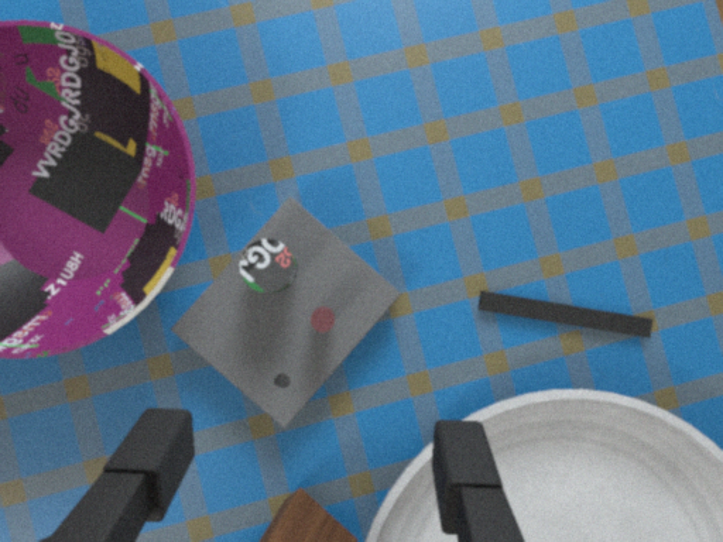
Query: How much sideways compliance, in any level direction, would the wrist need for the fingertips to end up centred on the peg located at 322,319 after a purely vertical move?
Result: 0.7 inches
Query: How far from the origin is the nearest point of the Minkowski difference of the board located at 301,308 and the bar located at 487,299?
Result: 1.8 inches
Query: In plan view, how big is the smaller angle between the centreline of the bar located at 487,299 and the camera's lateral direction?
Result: 9°
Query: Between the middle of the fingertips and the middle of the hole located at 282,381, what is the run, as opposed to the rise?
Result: 1.0 inches
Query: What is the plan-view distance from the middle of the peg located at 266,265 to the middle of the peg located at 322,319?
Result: 1.4 inches
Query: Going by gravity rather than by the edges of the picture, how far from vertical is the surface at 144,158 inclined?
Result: 44°
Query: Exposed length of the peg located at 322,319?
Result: 0.9 inches
